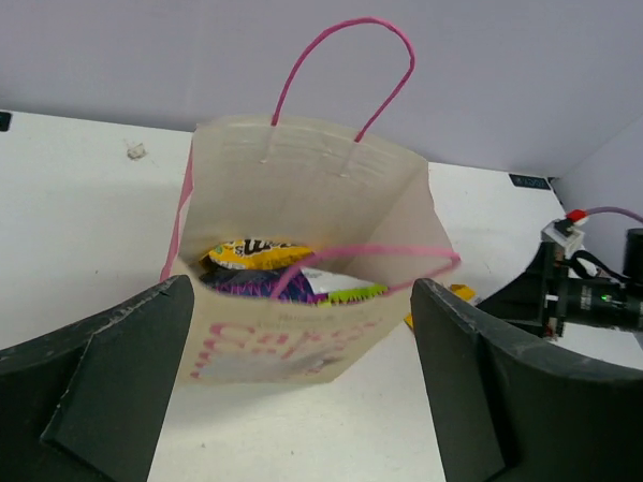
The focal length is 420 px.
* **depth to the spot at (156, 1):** 47.2 cm
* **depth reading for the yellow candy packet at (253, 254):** 44.4 cm
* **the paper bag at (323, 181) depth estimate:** 39.9 cm
